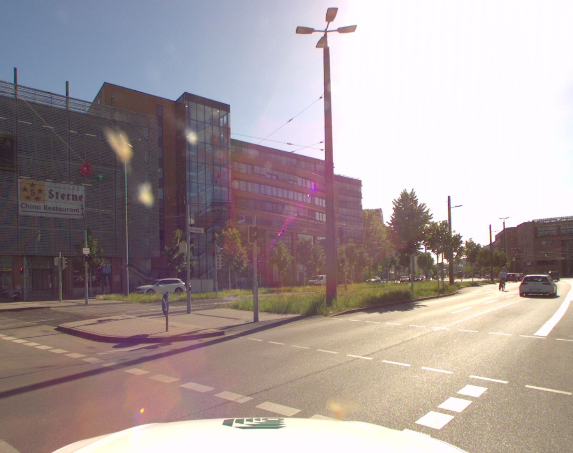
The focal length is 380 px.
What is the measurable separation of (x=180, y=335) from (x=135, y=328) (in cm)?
178

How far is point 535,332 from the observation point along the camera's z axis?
33.8 ft

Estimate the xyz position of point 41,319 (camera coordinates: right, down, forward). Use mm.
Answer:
(-9415, 3479, 13237)

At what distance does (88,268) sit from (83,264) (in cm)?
69

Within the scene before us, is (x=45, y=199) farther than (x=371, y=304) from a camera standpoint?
Yes

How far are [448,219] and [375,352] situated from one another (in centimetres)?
2950

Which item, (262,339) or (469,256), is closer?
(262,339)

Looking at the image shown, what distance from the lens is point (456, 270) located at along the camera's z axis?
4473 cm

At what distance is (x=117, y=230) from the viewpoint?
151ft

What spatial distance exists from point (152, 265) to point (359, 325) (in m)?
48.4

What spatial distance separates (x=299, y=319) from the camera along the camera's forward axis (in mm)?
12677

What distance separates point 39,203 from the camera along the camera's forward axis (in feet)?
134

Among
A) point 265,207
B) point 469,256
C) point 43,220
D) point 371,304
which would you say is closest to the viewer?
point 371,304

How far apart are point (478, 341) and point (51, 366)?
894 cm

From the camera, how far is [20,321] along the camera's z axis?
41.2 ft

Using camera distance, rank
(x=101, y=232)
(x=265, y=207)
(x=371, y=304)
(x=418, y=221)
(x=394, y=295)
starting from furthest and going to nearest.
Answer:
(x=265, y=207) > (x=101, y=232) > (x=418, y=221) > (x=394, y=295) > (x=371, y=304)

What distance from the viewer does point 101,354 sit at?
22.6 ft

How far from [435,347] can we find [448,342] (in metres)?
0.72

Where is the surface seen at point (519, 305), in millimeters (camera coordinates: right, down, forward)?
(10632, 3671, 18325)

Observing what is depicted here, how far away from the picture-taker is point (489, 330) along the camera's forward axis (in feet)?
34.4

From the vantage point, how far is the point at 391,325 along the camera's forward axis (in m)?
11.2

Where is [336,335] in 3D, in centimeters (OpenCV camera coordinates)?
(122, 274, 951)

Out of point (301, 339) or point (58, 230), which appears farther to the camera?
point (58, 230)
